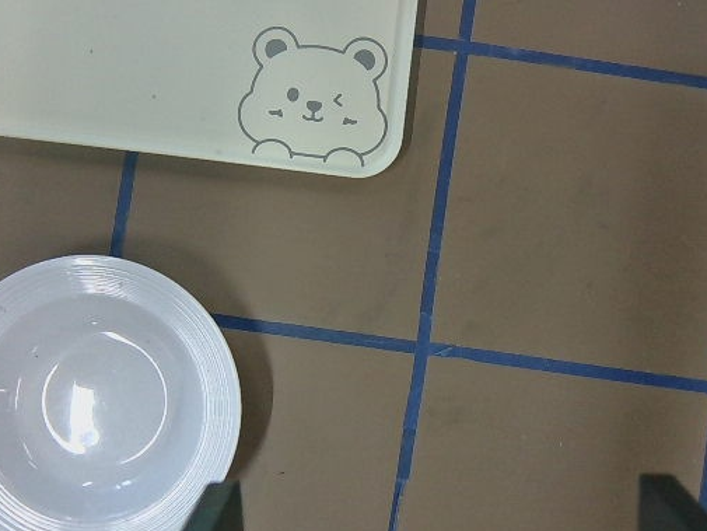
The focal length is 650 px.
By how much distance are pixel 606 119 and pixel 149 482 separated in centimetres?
44.8

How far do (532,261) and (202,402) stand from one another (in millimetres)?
273

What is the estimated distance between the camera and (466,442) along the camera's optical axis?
505 mm

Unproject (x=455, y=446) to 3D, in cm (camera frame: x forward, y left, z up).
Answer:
(50.5, -8.0, -14.1)

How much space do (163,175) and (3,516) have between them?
27.5 cm

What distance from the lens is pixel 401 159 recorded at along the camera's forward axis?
0.508m

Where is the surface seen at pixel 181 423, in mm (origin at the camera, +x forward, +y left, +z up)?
(497, 129, -119)

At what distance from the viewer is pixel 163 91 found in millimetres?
512

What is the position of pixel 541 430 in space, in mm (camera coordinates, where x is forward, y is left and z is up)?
(503, -146, -129)

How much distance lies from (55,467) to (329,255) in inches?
10.24

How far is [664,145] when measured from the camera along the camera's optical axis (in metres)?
0.502

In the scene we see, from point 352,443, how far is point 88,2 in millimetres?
399

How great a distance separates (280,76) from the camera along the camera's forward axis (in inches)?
20.03

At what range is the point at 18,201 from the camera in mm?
517

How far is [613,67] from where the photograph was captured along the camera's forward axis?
50.4 centimetres

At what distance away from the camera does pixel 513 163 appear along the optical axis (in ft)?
1.658

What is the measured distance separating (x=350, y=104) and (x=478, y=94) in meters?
0.100

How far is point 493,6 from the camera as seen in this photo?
507 mm
